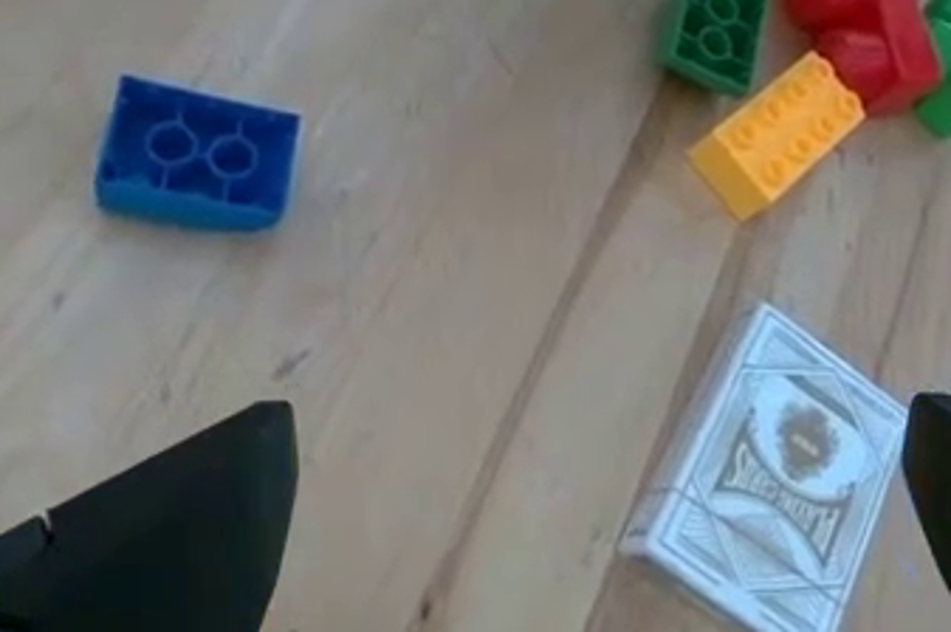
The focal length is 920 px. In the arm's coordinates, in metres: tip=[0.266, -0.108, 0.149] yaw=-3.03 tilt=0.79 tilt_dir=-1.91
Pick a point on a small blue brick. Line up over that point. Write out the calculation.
Small blue brick: at (198, 148)
Where the gripper would land: (316, 521)
Gap right in the image ≈ -0.041 m
Gap up in the image ≈ 0.097 m
Image right, in the arm's axes = (cos(yaw), sin(yaw)) = (cos(-3.03), sin(-3.03)) = (-0.994, -0.111)
Image up, in the arm's axes = (-sin(yaw), cos(yaw)) = (0.111, -0.994)
Move = gap right * image right + gap up * image up = -0.041 * (-0.994, -0.111) + 0.097 * (0.111, -0.994) = (0.052, -0.092) m
Goal = tip + move = (0.266, -0.108) + (0.052, -0.092) = (0.318, -0.200) m
Length of the move = sqrt(0.052^2 + (-0.092)^2) = 0.106 m
Lined up before the move (within 0.02 m)? 0.106 >= 0.02, so no
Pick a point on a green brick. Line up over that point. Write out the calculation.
Green brick: at (712, 23)
Where the gripper would land: (316, 521)
Gap right in the image ≈ 0.124 m
Gap up in the image ≈ 0.172 m
Image right, in the arm's axes = (cos(yaw), sin(yaw)) = (cos(-3.03), sin(-3.03)) = (-0.994, -0.111)
Image up, in the arm's axes = (-sin(yaw), cos(yaw)) = (0.111, -0.994)
Move = gap right * image right + gap up * image up = 0.124 * (-0.994, -0.111) + 0.172 * (0.111, -0.994) = (-0.104, -0.185) m
Goal = tip + move = (0.266, -0.108) + (-0.104, -0.185) = (0.162, -0.293) m
Length of the move = sqrt((-0.104)^2 + (-0.185)^2) = 0.212 m
Lined up before the move (within 0.02 m)? 0.212 >= 0.02, so no
